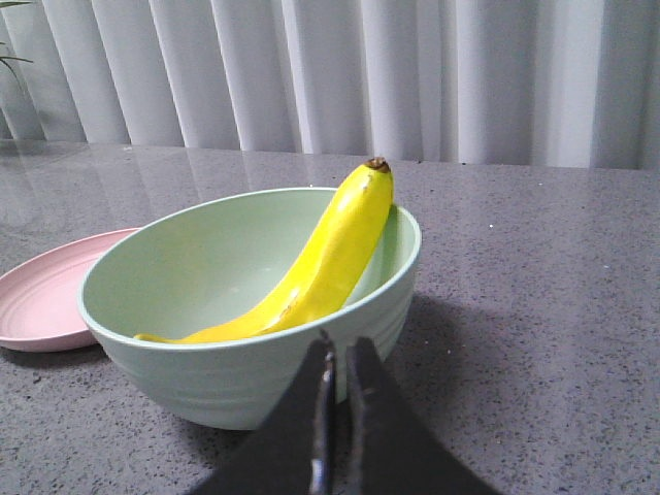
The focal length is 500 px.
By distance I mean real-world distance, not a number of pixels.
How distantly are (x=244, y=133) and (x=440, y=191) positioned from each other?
0.401 meters

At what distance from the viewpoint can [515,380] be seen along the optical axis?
30.6cm

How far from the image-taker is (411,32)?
67.1 cm

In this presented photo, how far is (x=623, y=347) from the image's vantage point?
0.321 meters

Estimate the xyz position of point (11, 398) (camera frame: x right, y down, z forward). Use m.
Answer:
(-0.221, 0.111, 0.349)

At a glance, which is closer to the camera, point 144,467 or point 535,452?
point 535,452

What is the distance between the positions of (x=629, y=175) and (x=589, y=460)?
43.2 cm

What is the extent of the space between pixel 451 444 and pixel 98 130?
102.5 cm

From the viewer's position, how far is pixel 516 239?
1.544 feet

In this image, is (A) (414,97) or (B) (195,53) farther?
(B) (195,53)

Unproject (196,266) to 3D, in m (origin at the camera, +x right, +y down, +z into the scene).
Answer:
(-0.103, 0.022, 0.378)

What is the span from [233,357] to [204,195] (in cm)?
52.4

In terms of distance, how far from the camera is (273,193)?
0.386 m

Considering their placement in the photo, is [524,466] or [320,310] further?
[320,310]

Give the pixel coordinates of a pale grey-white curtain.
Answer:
(413, 73)

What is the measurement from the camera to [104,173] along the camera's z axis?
88.3cm

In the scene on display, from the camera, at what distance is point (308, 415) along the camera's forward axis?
0.267ft

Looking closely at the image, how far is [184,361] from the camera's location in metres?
0.217
